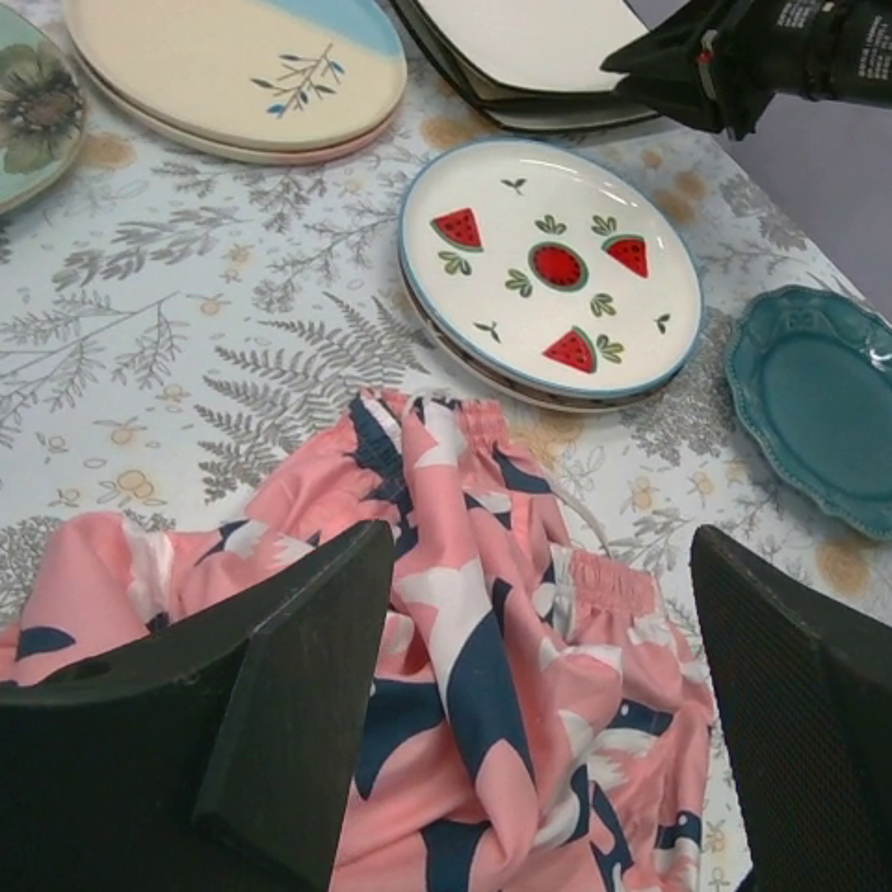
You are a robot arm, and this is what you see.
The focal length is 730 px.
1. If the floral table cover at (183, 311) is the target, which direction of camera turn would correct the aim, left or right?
Left
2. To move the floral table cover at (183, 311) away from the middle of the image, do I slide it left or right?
Left
